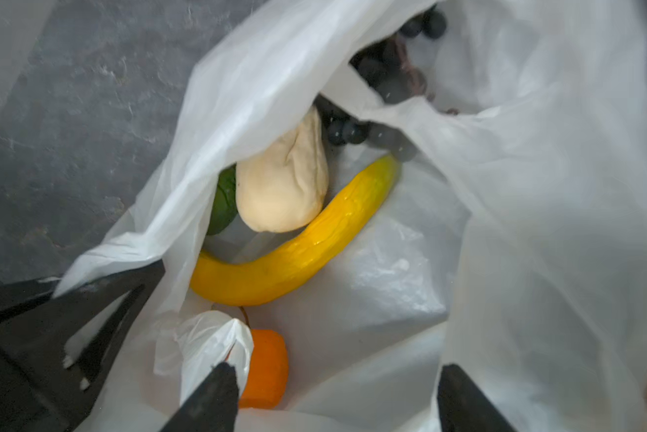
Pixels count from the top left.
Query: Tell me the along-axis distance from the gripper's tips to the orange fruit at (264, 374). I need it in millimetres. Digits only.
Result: 82
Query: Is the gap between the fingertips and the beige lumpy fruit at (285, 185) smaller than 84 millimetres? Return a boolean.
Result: false
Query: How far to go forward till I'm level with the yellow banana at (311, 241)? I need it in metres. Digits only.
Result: 0.126
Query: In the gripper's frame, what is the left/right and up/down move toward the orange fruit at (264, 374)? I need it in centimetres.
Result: left: 4.7, down: 11.3
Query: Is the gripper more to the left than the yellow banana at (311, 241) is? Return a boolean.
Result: false
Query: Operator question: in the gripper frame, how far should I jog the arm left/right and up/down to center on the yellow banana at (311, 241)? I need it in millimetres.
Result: left: 17, down: 45
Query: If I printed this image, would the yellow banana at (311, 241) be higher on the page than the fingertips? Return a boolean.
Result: true
